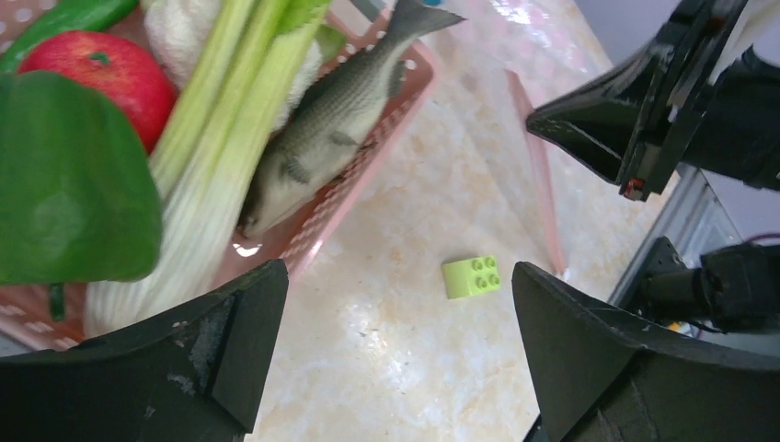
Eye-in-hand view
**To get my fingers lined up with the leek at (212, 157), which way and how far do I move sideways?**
left by 9.8 centimeters

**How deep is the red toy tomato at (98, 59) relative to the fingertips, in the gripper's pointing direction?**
~10.9 centimeters

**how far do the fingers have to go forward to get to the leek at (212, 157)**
~8.0 centimeters

